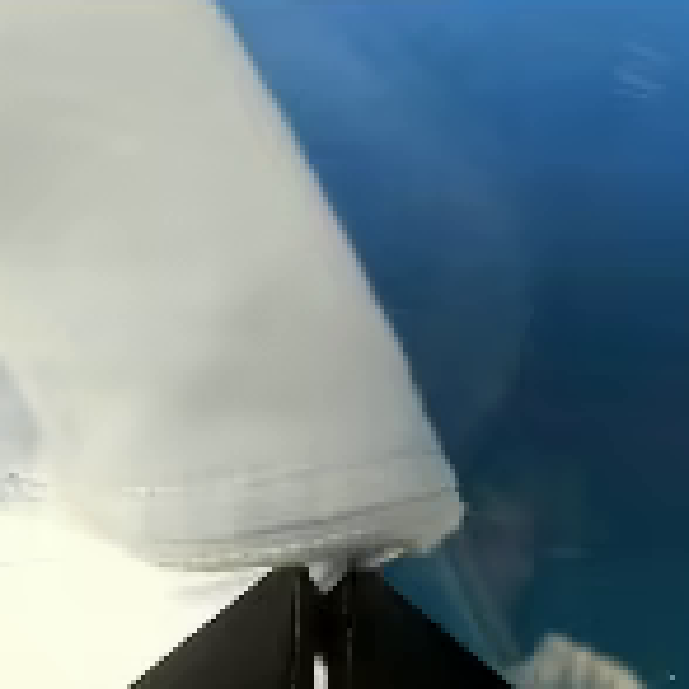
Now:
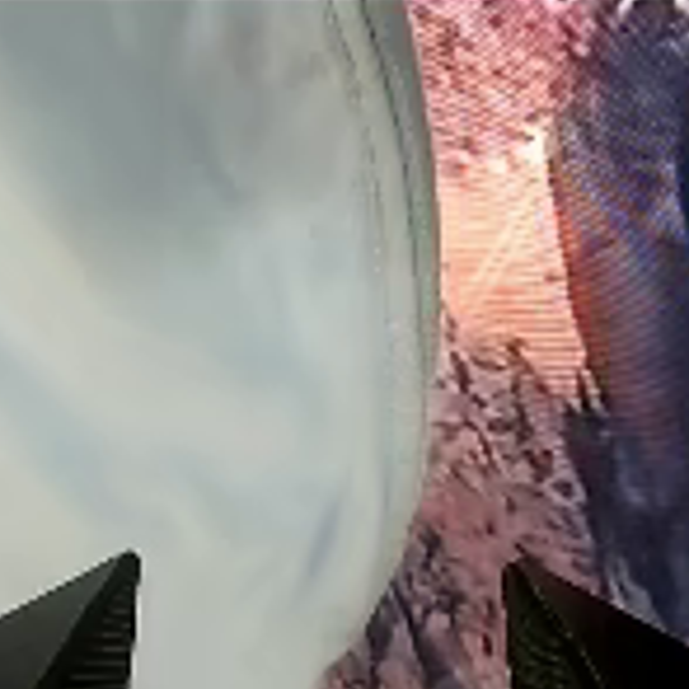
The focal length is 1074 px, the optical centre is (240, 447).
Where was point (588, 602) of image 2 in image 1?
on the gripper
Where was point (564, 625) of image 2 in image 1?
on the gripper
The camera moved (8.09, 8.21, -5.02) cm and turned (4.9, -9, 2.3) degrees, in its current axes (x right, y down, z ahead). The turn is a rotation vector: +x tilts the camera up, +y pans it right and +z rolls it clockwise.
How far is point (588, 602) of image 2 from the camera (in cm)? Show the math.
Same point in image 1: it moves with the camera, so can't triangulate
Estimated depth ≈ 15.4 cm
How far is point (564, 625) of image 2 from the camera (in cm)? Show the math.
Same point in image 1: it moves with the camera, so can't triangulate
Estimated depth ≈ 14.6 cm
